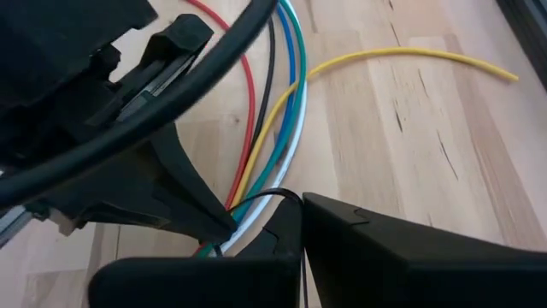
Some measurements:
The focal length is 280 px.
Is the point at (x=112, y=203) in excess of 5.8 cm from the lens?
yes

What's the camera's distance to the point at (x=306, y=143) (centimeters)? Leave out the unit.
21.8

Estimate the camera's range to the point at (x=242, y=208). Report lengths in centimeters. Leave out the unit.
19.7

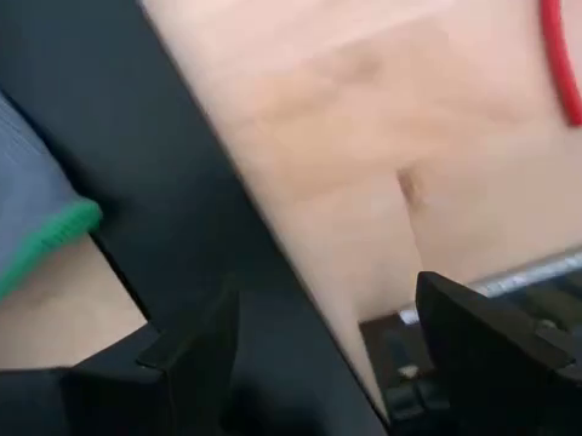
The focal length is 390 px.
Is the point at (x=461, y=417) in excess of 5.3 cm from the lens?
yes

What's the camera's distance to the point at (x=303, y=244) (centimeters)? Leave out the unit.
14.1

Estimate the camera's range to the point at (x=410, y=199). Report lengths in centimeters. Leave out the unit.
13.9

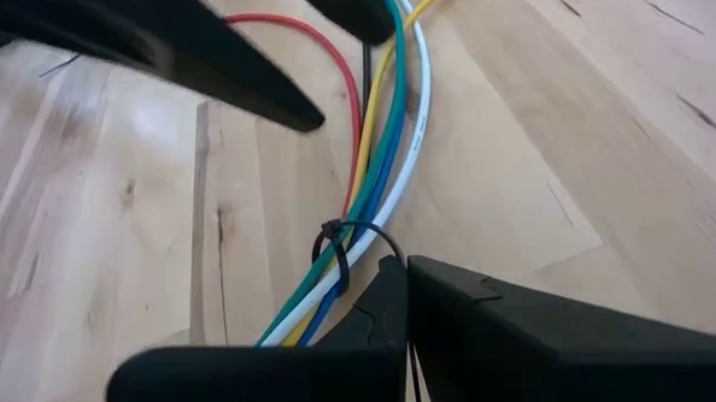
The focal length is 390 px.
Is the point at (x=150, y=335) in excess of 42 cm from the lens?
no

What's the camera's distance to the point at (x=81, y=111) (centimeters)? Leave out the unit.
34.5

Estimate the camera's range to the point at (x=487, y=88). Report lengths in centimeters. Leave out the unit.
19.6

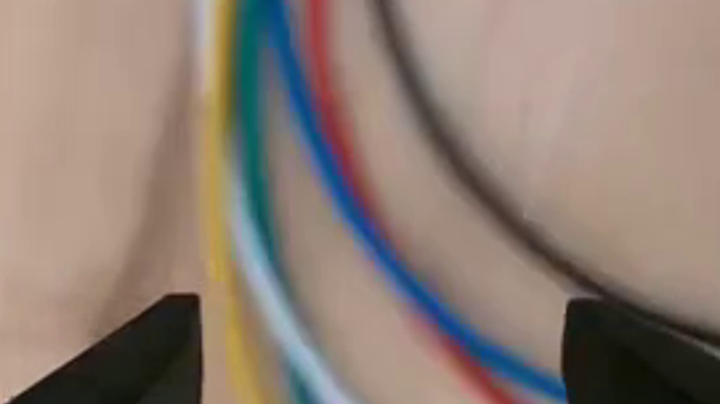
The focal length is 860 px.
Is the point at (x=492, y=381) in excess of 10 cm from the lens?
yes

What's the camera's distance to the point at (x=261, y=22) (centimeters)? Leave out the unit.
20.4

Estimate the camera's range to the point at (x=607, y=397). Report lengths in centimeters. Leave out the unit.
9.5

